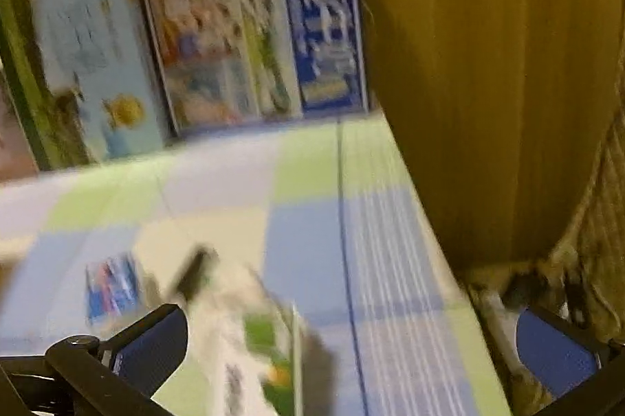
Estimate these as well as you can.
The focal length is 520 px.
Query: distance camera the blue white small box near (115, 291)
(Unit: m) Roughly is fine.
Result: ~0.40 m
